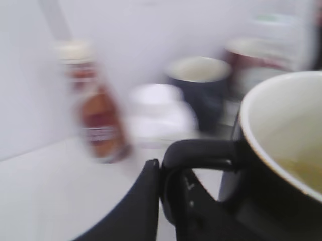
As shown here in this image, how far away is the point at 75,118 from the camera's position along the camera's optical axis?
38.1 centimetres

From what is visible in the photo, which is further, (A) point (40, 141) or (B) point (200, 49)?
(B) point (200, 49)

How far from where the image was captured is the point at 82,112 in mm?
295

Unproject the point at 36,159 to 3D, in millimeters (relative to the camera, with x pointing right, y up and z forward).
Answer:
(-179, -68, 358)

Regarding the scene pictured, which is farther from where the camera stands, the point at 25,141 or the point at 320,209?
the point at 25,141

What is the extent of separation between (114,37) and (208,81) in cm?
14.5

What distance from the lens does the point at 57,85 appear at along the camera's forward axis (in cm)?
34.4

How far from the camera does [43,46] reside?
313 millimetres

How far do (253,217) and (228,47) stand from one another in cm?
40.0

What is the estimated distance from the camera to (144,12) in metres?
0.351

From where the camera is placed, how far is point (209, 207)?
78 mm

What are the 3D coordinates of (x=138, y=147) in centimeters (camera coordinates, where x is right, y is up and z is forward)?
(-3.3, -5.1, 35.7)

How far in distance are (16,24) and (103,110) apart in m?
0.140

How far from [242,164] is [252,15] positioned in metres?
0.421

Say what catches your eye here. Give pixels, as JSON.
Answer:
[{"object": "cup", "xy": [282, 166]}]

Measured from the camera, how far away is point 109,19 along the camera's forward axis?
0.334 metres

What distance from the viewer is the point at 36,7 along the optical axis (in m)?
0.290

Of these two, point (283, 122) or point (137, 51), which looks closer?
point (283, 122)
